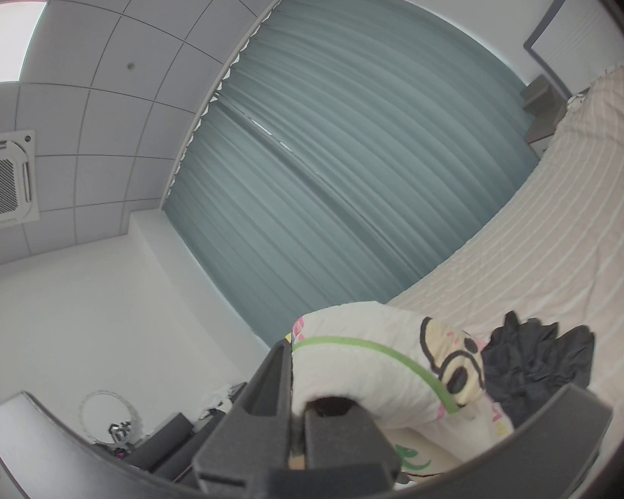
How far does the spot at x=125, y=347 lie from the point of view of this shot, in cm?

roughly 127.1 cm

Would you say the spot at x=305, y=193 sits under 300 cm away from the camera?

yes

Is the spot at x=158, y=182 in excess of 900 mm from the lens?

yes

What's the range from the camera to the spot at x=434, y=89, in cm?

roughly 99.4 cm

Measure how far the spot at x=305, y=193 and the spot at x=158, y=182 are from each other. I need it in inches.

roughly 74.3 in

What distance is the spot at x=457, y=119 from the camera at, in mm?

roughly 1007 mm

